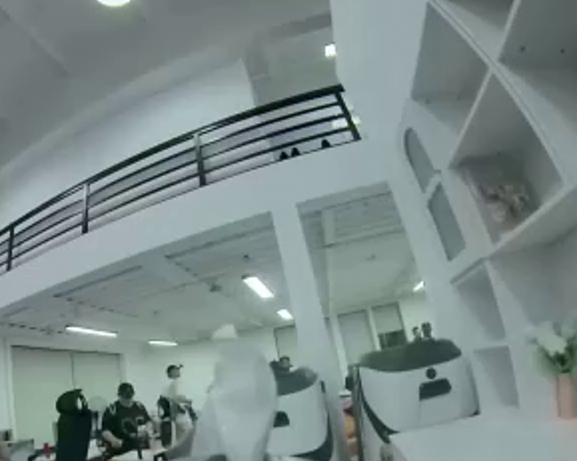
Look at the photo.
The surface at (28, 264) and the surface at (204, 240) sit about 2.3 m from each other.
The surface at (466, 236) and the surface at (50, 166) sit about 4.8 m from each other.
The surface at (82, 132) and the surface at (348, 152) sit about 3.6 m from each other.
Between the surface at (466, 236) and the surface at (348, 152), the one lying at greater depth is the surface at (348, 152).
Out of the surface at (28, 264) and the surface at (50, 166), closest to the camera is the surface at (28, 264).
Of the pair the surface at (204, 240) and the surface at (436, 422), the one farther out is the surface at (204, 240).
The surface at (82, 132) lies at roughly 3.8 m from the camera.
